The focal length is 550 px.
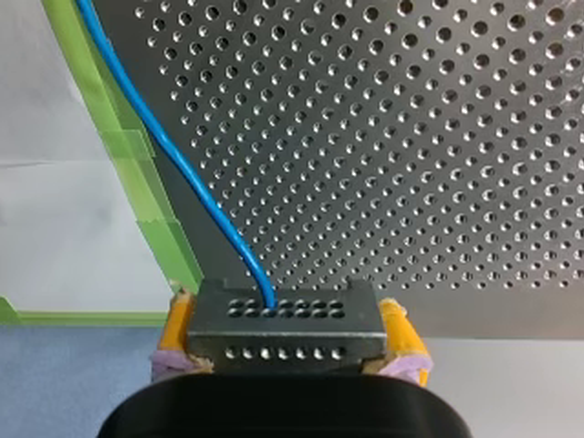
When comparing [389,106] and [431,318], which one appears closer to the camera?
[389,106]

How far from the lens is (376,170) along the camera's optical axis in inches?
16.00

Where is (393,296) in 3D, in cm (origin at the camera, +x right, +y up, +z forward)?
(8.9, -6.9, 48.5)

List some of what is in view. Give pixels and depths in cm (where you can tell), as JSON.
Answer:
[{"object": "blue cable", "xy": [181, 163]}, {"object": "green tape", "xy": [123, 145], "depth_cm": 44.6}, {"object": "dark connector", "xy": [283, 316]}]

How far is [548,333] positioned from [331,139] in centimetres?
25.3

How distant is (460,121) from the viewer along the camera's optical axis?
36.7 cm

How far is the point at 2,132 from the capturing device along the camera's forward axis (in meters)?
0.487

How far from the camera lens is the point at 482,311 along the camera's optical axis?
471mm

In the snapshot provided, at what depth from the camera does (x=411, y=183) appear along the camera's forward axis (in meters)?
0.406

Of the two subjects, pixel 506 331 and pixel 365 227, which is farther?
pixel 506 331

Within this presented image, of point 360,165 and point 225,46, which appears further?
point 360,165

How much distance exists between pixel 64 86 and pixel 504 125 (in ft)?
1.057

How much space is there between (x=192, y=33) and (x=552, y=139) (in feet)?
0.811

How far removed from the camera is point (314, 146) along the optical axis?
0.405 meters

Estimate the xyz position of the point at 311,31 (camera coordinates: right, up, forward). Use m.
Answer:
(0.012, 0.118, 0.353)

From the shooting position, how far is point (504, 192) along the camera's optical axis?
1.290ft

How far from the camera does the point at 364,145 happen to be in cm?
39.5

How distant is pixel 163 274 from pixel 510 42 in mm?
370
